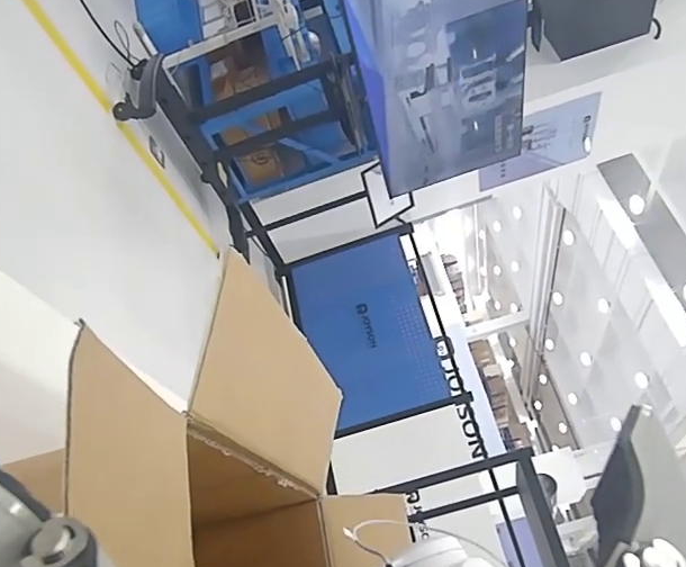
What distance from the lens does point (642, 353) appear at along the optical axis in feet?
18.793

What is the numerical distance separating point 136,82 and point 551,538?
2581 millimetres

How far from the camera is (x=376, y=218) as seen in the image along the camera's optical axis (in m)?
3.853

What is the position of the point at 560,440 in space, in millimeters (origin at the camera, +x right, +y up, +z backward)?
(2556, -1803, -5994)

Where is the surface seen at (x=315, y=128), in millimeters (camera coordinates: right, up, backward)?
(-152, 854, -3242)

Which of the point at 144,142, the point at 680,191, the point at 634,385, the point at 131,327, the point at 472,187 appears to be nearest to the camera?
the point at 131,327

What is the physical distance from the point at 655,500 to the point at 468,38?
9.398 ft

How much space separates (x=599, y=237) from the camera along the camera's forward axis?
227.21 inches

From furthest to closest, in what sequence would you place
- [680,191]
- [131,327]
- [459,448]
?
[680,191], [459,448], [131,327]

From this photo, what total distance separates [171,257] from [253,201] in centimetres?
144.2

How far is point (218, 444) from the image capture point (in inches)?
14.30

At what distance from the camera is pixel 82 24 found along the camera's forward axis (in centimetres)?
239.8

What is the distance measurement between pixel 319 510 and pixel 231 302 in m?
0.264

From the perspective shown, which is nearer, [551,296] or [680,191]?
[680,191]

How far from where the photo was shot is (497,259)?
6.091m

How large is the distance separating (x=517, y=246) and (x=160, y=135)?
168.78 inches

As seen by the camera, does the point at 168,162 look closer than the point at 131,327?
No

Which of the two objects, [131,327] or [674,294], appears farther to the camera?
[674,294]

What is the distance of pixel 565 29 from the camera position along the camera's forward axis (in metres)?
3.421

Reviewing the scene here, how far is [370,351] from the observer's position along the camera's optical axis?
3.740 meters

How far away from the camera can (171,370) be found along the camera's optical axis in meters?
2.080

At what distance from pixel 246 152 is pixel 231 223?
1.457 ft

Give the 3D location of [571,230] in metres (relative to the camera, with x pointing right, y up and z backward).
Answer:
(2.515, 0.591, -6.011)
